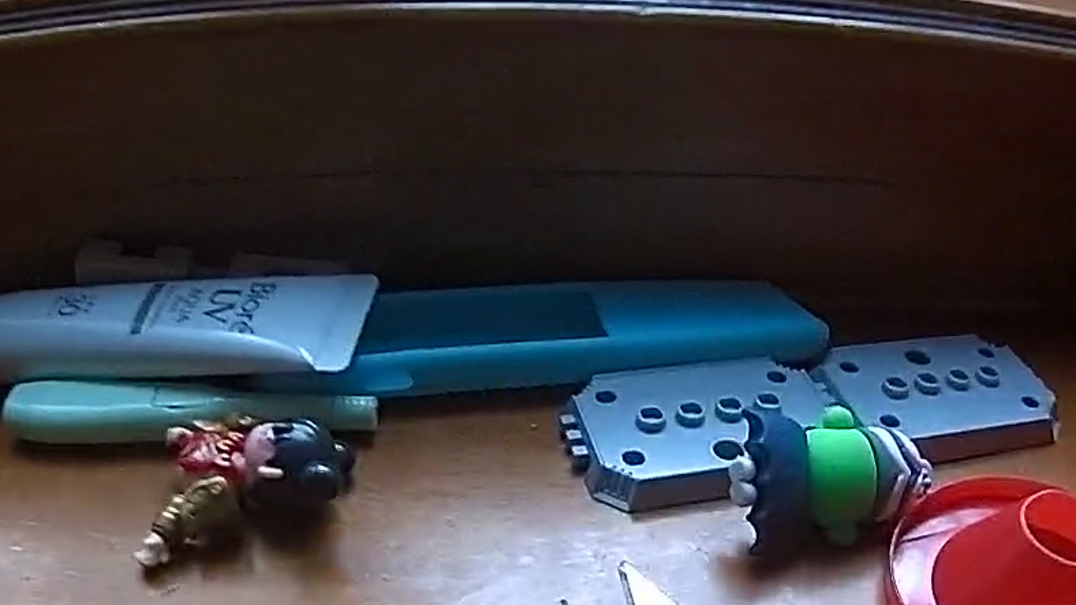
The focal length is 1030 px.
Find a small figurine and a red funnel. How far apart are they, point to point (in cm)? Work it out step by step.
Small figurine: at (837, 475), depth ≈ 21.8 cm
Red funnel: at (1019, 575), depth ≈ 19.9 cm
Difference in the image plane ≈ 4.0 cm
Depth difference = 21.8 - 19.9 = 1.9 cm
Distance = sqrt(difference in the image plane^2 + depth difference^2) = sqrt(4.0^2 + 1.9^2) = 4.4 cm
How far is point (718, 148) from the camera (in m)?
0.27
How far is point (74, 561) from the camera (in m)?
0.20
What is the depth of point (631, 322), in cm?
26.6
